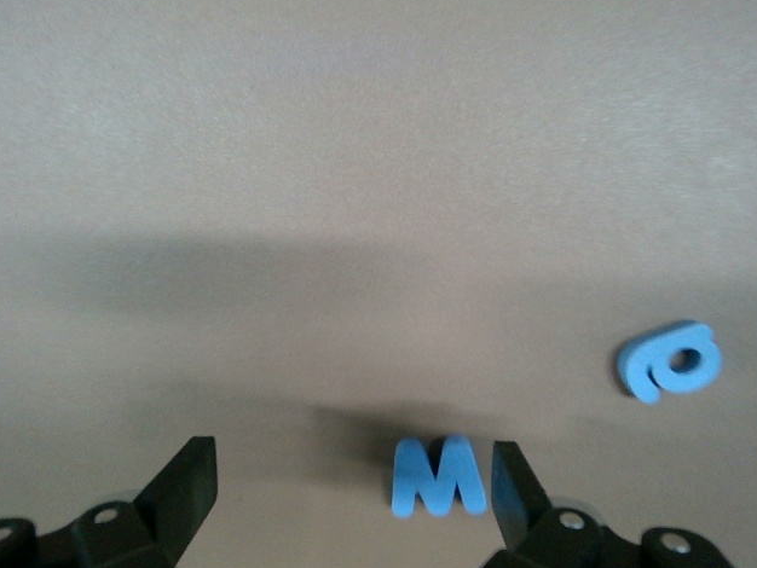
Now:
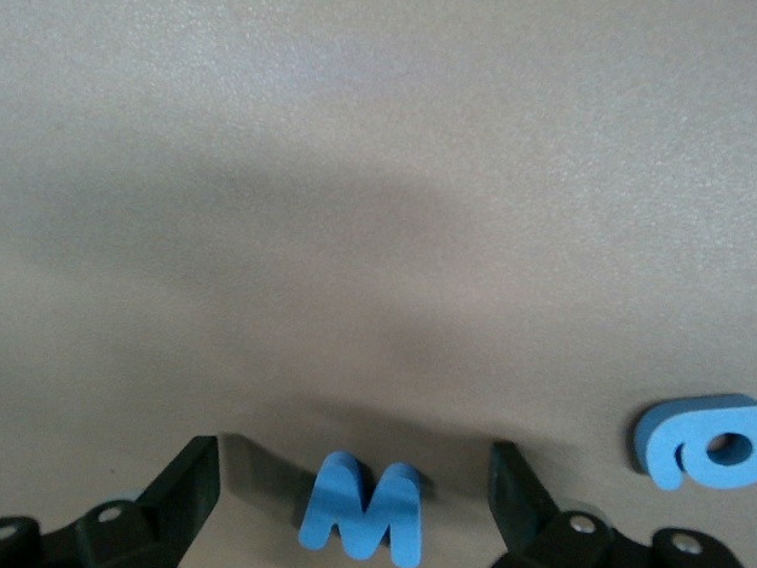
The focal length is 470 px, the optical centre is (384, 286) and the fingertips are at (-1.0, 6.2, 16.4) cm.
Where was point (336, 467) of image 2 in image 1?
[406, 450]
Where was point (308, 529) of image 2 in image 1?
[398, 502]
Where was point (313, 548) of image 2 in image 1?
[405, 515]
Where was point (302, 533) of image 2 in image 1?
[394, 506]
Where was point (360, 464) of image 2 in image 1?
[425, 442]
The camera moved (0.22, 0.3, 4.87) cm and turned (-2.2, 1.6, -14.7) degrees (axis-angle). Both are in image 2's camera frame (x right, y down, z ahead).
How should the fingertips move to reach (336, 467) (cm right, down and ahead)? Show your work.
Same point in image 1: (406, 450)
Lens distortion: small
Without the rotation = (406, 450) rotated by (2.2, -1.6, 14.7) degrees = (353, 429)
Disparity in y = 429 - 467 = -38 px
Pixels from centre = 429 - 286 = 143 px
Depth = (focal length · move down - pixels from centre · move ahead) / disparity = (470 · 0.3 - 143 · 4.87) / (-38) = (141 - 696.41) / (-38) = -555.41 / (-38) = 14.6 cm
Right of the camera = (x - centre x) · depth / focal length = (336 - 384) · 14.6 / 470 = -1.5 cm
Down from the camera = (y - centre y) · depth / focal length = (467 - 286) · 14.6 / 470 = 5.6 cm
Offset = (right, down, depth) - fingertips = (-1.5, 5.6, 14.6) - (-1.0, 6.2, 16.4) = (-0.5, -0.6, -1.8) cm
Is that point where the fingertips would close? yes
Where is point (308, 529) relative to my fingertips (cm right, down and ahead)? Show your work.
Same point in image 1: (398, 502)
Lens distortion: small
Without the rotation = (398, 502) rotated by (2.2, -1.6, 14.7) degrees = (333, 476)
Disparity in y = 476 - 529 = -53 px
Pixels from centre = 476 - 286 = 190 px
Depth = (focal length · move down - pixels from centre · move ahead) / disparity = (470 · 0.3 - 190 · 4.87) / (-53) = (141 - 925.3) / (-53) = -784.3 / (-53) = 14.8 cm
Right of the camera = (x - centre x) · depth / focal length = (308 - 384) · 14.8 / 470 = -2.4 cm
Down from the camera = (y - centre y) · depth / focal length = (529 - 286) · 14.8 / 470 = 7.7 cm
Offset = (right, down, depth) - fingertips = (-2.4, 7.7, 14.8) - (-1.0, 6.2, 16.4) = (-1.4, 1.5, -1.6) cm
Is that point where the fingertips would close? maybe
